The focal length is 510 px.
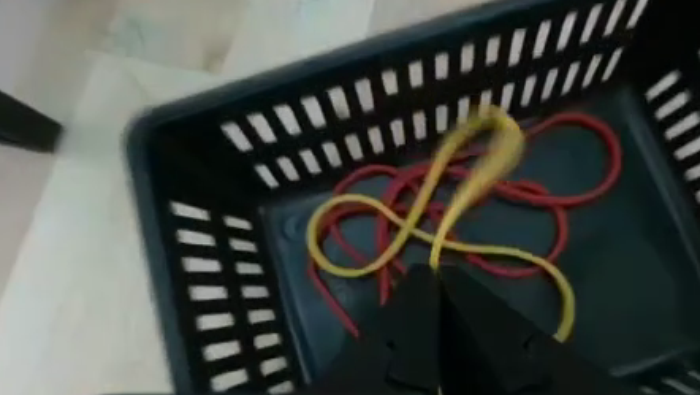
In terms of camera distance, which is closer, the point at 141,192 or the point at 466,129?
the point at 141,192

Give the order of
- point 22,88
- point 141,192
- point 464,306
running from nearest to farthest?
point 464,306 → point 141,192 → point 22,88

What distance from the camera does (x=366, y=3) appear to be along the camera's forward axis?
18.8cm

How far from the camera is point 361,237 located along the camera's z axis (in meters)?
0.166

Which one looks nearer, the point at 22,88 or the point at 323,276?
the point at 323,276

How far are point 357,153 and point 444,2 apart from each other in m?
0.070

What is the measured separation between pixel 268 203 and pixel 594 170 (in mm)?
107

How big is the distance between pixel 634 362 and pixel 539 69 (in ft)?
0.303

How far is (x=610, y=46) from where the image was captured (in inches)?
5.75

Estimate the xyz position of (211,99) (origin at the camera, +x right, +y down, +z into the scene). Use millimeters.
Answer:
(-33, -23, 124)

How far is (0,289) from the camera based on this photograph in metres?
0.181

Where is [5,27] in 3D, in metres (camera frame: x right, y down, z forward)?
(-0.131, -0.065, 0.202)

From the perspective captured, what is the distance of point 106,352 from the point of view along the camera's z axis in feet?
0.564

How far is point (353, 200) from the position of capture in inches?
6.35

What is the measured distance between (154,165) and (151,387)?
0.276 ft

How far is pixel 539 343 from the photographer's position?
0.227ft

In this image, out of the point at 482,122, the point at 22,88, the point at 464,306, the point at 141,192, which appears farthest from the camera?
the point at 22,88

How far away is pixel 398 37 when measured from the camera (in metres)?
0.125

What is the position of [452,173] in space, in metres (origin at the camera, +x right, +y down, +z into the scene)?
(0.033, -0.008, 0.164)

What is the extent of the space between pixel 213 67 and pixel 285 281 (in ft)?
0.271

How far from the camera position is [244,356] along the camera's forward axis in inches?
5.21

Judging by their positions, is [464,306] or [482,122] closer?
[464,306]

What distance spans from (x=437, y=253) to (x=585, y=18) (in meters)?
0.078
